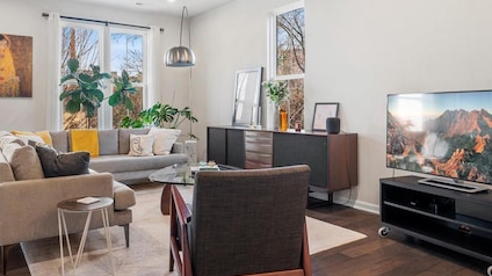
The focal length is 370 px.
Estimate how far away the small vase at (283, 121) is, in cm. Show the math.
Endpoints: (283, 107), (284, 131)
Real span ≈ 32.4 cm
Span in the image = √((284 - 283)² + (131 - 107)²) = 24 px
Depth = focal length × real span / span in the image = 370 × 32.4 / 24 = 499.5 cm
